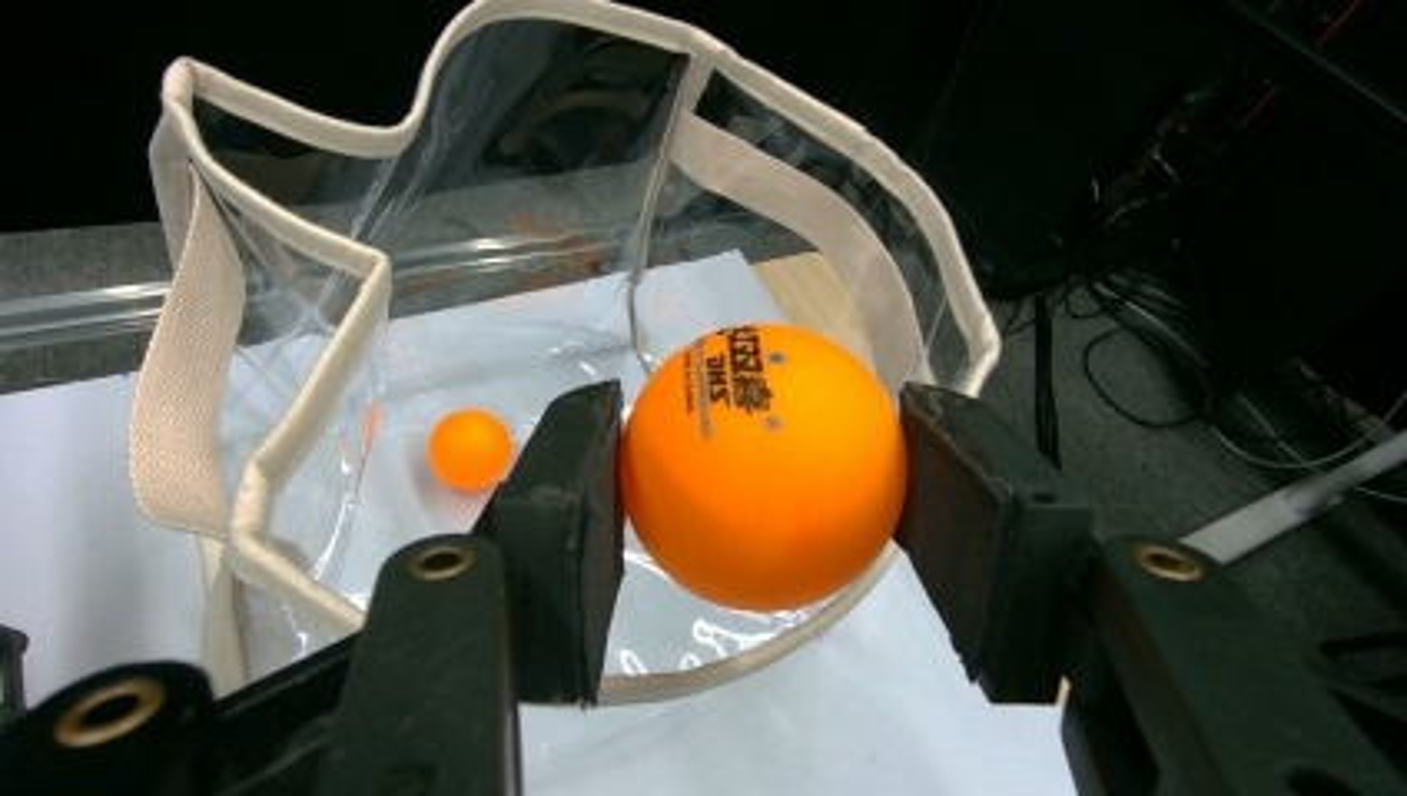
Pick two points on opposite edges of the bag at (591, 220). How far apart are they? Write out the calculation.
True size ~ 24.9 cm
Edge pixels: (135, 403), (844, 119)
Size in the image = sqrt((844 - 135)**2 + (403 - 119)**2) = 764 px
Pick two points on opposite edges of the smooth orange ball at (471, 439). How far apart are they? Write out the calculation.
True size ~ 3.9 cm
Edge pixels: (471, 409), (471, 489)
Size in the image = 489 - 409 = 80 px
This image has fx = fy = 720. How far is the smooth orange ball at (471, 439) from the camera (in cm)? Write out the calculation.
Distance = focal length * true size / size in the image = 720 * 3.9 / 80 = 35.1 cm
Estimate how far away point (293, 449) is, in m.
0.15
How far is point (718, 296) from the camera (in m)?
0.50
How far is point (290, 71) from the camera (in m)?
1.09
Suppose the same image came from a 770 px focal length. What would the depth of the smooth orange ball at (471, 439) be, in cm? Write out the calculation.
Distance = focal length * true size / size in the image = 770 * 3.9 / 80 = 37.5 cm
